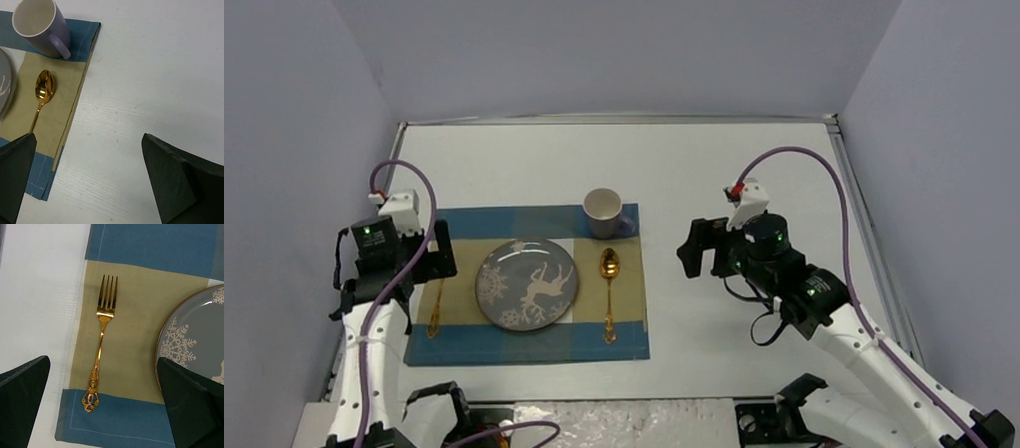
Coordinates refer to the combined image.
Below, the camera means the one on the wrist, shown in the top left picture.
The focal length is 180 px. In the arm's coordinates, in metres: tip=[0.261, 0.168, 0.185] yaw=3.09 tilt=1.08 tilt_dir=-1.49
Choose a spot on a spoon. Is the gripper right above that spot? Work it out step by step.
Spoon: at (40, 100)
Spot straight below the gripper: (114, 144)
Offset right in the image ≈ -0.143 m
Offset up in the image ≈ 0.088 m
Image right, in the arm's axes = (cos(yaw), sin(yaw)) = (cos(3.09), sin(3.09)) = (-0.999, 0.052)
Image up, in the arm's axes = (-sin(yaw), cos(yaw)) = (-0.052, -0.999)
Move = offset right × image right + offset up × image up = -0.143 × (-0.999, 0.052) + 0.088 × (-0.052, -0.999) = (0.138, -0.095) m
Target = tip + move = (0.261, 0.168) + (0.138, -0.095) = (0.399, 0.073) m
Distance to move = √(0.138² + (-0.095)²) = 0.168 m
Lined up (within 0.02 m)? 0.168 ≥ 0.02, so no
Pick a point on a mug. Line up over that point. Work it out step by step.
Mug: at (40, 25)
Spot straight below the gripper: (114, 144)
Offset right in the image ≈ -0.130 m
Offset up in the image ≈ 0.225 m
Image right, in the arm's axes = (cos(yaw), sin(yaw)) = (cos(3.09), sin(3.09)) = (-0.999, 0.052)
Image up, in the arm's axes = (-sin(yaw), cos(yaw)) = (-0.052, -0.999)
Move = offset right × image right + offset up × image up = -0.130 × (-0.999, 0.052) + 0.225 × (-0.052, -0.999) = (0.118, -0.232) m
Target = tip + move = (0.261, 0.168) + (0.118, -0.232) = (0.379, -0.064) m
Distance to move = √(0.118² + (-0.232)²) = 0.260 m
Lined up before moving (within 0.02 m)? 0.260 ≥ 0.02, so no
